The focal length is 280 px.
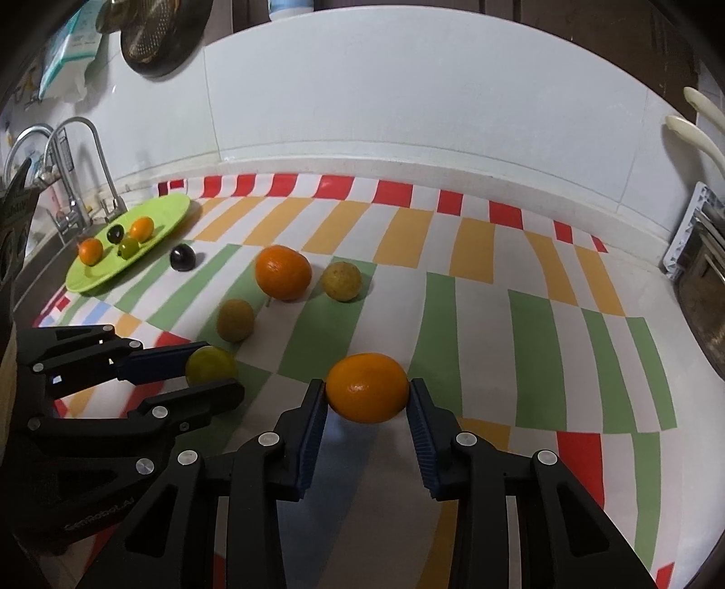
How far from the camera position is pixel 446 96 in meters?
0.233

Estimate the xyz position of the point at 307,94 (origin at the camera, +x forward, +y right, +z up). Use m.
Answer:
(0.263, -0.073, 0.268)

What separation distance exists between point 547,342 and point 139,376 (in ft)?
0.834

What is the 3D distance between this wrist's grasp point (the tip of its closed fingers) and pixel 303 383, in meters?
0.043

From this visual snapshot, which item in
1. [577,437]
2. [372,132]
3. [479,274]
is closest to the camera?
[577,437]

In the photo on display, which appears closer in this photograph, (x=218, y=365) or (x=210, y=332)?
(x=218, y=365)

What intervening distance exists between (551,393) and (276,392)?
166 millimetres

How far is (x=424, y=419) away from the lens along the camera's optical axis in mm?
90

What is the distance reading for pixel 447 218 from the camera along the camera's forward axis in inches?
11.00

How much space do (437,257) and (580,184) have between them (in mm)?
242

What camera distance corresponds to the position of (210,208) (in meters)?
0.322

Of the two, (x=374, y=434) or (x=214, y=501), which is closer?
(x=214, y=501)

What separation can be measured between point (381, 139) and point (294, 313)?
24.5 centimetres

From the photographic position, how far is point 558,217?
0.276 meters

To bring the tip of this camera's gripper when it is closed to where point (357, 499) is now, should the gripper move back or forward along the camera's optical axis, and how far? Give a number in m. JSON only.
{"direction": "back", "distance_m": 0.021}

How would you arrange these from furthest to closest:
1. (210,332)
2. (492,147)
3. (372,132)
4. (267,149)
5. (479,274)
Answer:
(267,149) → (372,132) → (492,147) → (479,274) → (210,332)

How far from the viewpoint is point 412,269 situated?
0.722 ft

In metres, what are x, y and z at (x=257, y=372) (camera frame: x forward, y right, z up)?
(0.156, -0.065, -0.036)

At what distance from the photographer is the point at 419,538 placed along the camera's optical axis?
9.4cm

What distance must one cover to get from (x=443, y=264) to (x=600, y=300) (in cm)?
16.2

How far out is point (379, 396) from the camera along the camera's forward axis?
10.1cm

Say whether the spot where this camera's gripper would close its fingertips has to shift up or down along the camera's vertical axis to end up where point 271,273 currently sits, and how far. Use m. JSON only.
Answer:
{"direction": "up", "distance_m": 0.062}

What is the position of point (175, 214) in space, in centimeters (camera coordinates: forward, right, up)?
(29.3, -25.7, 13.1)

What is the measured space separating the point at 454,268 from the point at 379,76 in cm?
23.7

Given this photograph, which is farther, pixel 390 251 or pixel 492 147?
pixel 492 147

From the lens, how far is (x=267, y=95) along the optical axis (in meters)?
0.267

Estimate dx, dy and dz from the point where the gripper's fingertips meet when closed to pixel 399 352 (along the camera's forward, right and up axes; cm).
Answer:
(3.7, 1.8, 1.2)
